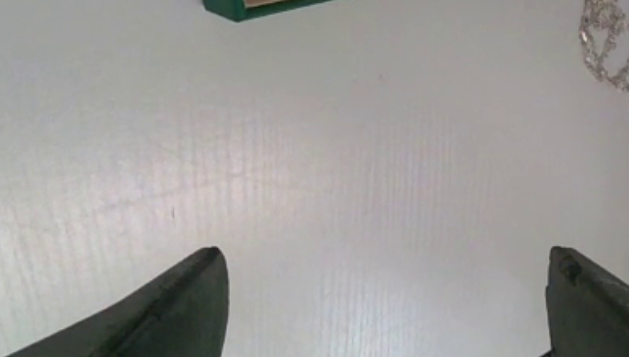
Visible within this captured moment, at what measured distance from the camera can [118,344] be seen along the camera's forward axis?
0.096m

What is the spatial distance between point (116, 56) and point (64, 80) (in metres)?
0.018

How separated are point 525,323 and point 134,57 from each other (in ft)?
1.053

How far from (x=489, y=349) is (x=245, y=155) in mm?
242

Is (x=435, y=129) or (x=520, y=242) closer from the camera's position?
(x=435, y=129)

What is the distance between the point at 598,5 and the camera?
373mm

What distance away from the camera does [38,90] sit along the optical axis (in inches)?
8.90

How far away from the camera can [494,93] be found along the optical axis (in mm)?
350

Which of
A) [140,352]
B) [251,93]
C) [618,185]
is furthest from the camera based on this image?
[618,185]

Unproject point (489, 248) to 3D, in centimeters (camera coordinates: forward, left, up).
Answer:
(39.7, -10.2, -4.0)

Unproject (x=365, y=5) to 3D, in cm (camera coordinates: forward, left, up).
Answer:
(28.4, -2.1, 7.0)

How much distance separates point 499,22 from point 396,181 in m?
0.093

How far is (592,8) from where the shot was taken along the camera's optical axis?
371 millimetres

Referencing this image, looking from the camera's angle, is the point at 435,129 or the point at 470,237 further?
the point at 470,237

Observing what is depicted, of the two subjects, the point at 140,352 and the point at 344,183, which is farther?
the point at 344,183

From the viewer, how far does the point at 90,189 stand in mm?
248

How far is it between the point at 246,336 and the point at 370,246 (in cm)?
7.2

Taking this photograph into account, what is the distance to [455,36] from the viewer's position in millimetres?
319

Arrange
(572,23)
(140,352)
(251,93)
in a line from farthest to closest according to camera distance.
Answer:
(572,23), (251,93), (140,352)

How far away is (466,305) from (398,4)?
19.3 centimetres

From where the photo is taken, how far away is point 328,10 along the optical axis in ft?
0.900

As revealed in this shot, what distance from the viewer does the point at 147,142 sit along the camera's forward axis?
0.253 meters

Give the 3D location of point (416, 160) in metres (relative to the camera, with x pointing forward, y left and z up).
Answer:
(0.335, -0.050, 0.009)
